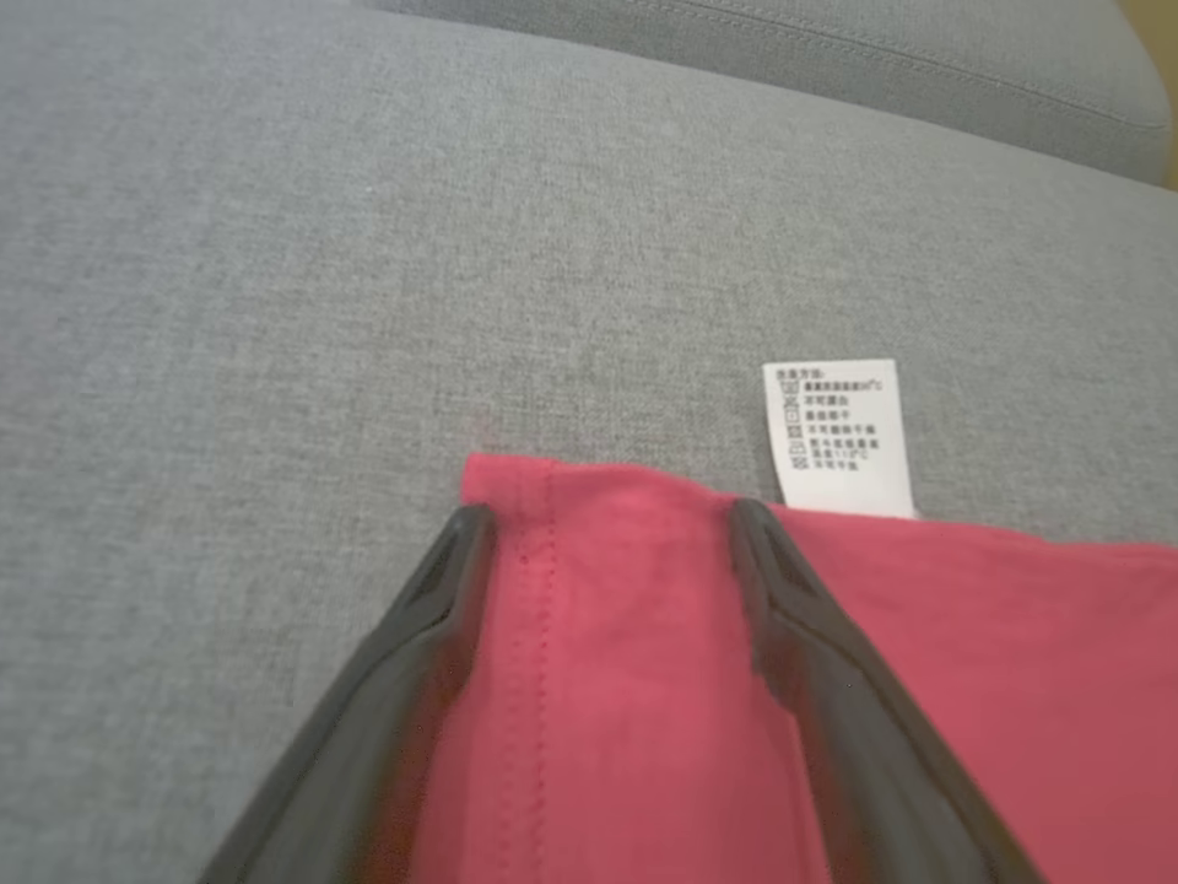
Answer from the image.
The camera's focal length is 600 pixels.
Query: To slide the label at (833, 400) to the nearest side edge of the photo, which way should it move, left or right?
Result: right
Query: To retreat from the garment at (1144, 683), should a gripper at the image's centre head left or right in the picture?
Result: left
